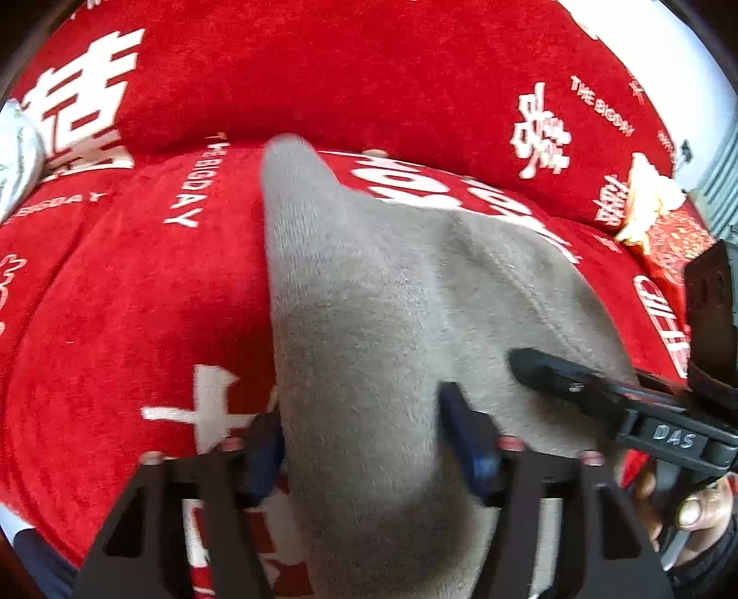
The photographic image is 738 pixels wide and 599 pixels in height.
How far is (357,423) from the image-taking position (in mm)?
82

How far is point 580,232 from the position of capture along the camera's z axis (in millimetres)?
517

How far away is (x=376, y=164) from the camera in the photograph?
0.38 m

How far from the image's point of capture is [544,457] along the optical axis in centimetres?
6.3

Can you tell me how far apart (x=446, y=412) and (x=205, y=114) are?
1.452 ft

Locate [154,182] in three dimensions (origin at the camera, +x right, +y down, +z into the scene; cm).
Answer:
(-26.8, -16.3, 24.6)

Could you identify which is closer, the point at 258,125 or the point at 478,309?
the point at 478,309

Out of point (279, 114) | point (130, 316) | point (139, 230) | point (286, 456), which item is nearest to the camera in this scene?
point (286, 456)

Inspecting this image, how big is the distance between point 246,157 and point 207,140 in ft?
0.32

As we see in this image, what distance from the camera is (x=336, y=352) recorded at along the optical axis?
92 mm

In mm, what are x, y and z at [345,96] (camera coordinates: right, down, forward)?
(-37, -300, 307)

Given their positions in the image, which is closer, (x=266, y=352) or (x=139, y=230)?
(x=266, y=352)

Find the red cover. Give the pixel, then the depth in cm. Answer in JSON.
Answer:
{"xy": [138, 300], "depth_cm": 13.9}

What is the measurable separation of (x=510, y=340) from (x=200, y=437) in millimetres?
165

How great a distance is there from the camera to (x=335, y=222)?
0.12 m

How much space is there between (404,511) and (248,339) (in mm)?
118

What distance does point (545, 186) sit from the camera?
468 mm

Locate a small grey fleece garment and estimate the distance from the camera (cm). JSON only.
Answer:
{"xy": [369, 314], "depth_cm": 9.9}

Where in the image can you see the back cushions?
[323, 69]

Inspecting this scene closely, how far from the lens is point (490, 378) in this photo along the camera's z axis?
124mm
